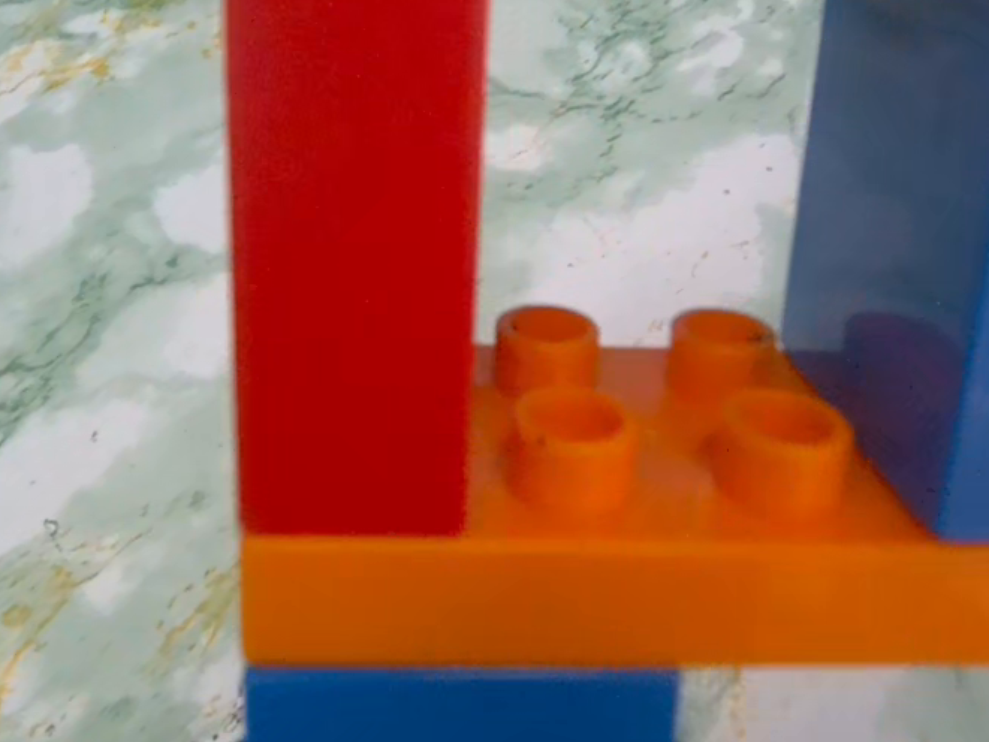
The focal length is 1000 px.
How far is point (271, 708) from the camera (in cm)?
7.1
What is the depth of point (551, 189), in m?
0.28
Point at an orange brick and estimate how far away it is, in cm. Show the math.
Pixel: (681, 524)
Opposite edges: (687, 317), (687, 663)
Apparent size = 663 − 317 = 346 px
Physical size ≈ 2.6 cm
Distance = focal length × physical size / apparent size = 1000 × 2.6 / 346 = 7.5 cm
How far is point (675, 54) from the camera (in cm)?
32.7
